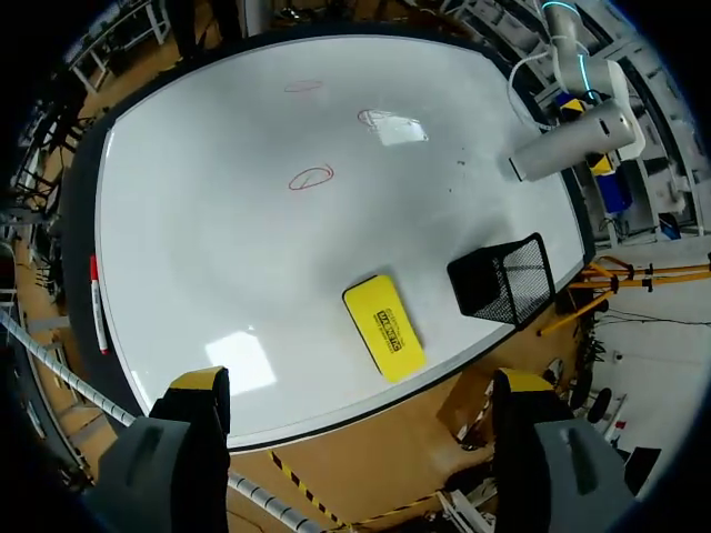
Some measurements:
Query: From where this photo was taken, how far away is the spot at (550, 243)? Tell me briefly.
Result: About 0.323 metres.
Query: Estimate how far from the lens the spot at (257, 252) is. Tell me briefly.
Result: Maybe 0.231 metres.
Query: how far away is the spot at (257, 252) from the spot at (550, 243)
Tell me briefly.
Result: Somewhere around 0.465 metres.
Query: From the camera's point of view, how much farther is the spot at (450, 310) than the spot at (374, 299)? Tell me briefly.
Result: by 0.044 metres
